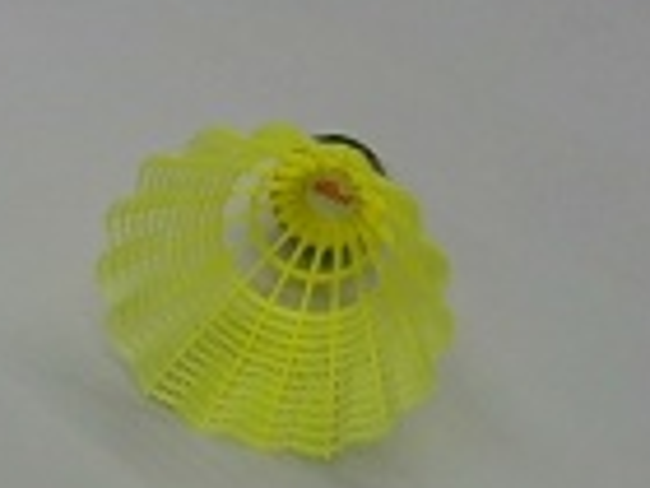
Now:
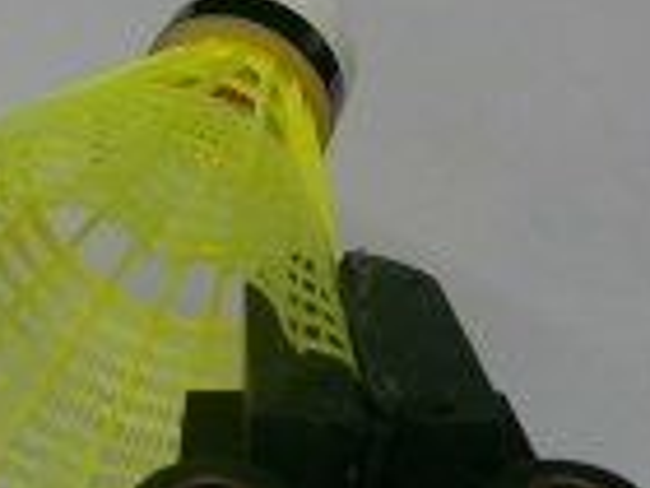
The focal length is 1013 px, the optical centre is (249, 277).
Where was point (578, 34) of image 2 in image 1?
out of view
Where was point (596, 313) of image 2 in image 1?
out of view
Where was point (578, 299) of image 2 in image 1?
out of view
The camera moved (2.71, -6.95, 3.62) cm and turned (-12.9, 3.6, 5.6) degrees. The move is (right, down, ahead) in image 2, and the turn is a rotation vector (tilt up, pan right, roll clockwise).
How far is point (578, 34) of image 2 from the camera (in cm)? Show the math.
Same point in image 1: out of view, so can't triangulate
Depth ≈ 26.1 cm
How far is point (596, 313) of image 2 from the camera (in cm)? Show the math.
Same point in image 1: out of view, so can't triangulate
Depth ≈ 21.2 cm
